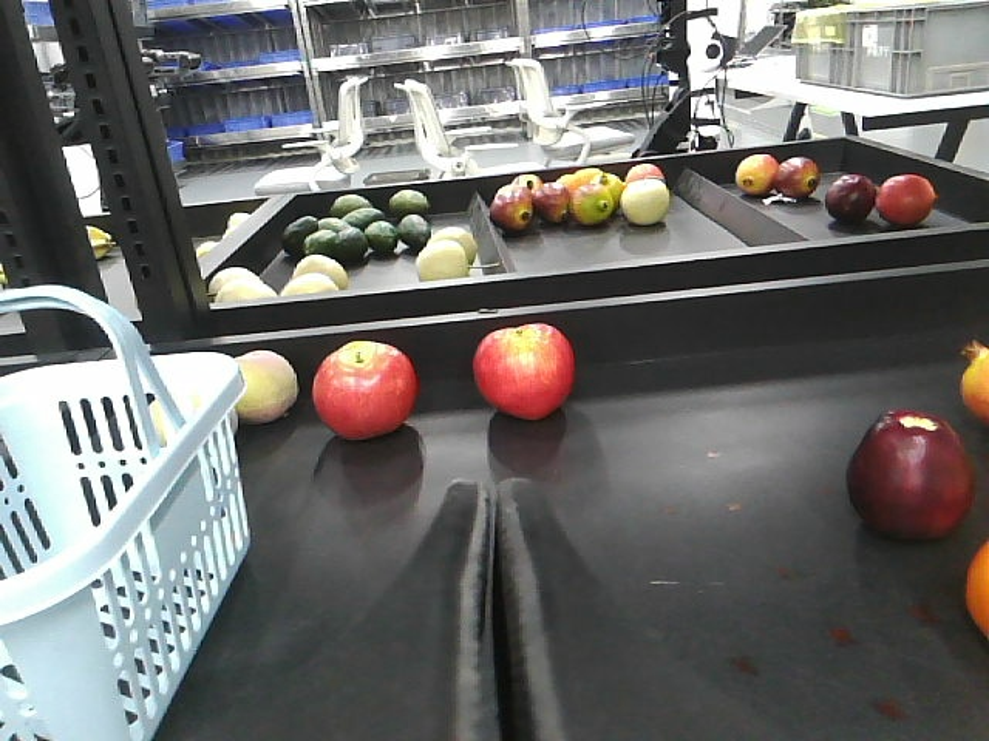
<question>Moving forward 29 centimeters along where it's aimed, does the hand stay short of the basket at (x=125, y=536)?
(a) No
(b) Yes</question>
<answer>a</answer>
<question>Tell me the sideways offset of the basket at (x=125, y=536) relative to the end effector.
(a) right 17 centimeters
(b) left 17 centimeters</question>
<answer>b</answer>
